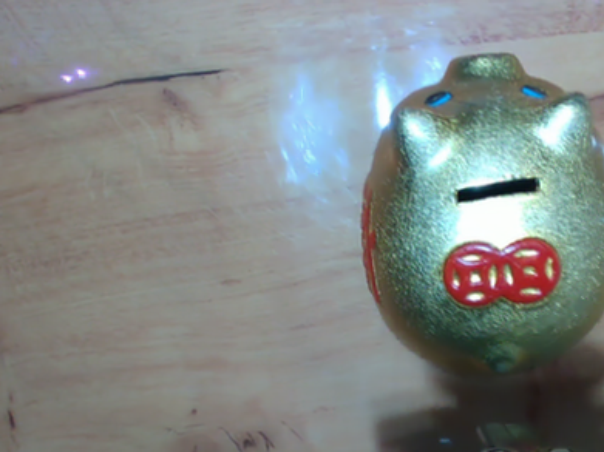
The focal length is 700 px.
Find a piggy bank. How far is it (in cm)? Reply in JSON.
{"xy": [493, 202], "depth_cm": 30.3}
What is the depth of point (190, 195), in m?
0.430
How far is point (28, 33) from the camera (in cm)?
42.5
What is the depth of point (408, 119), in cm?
31.0
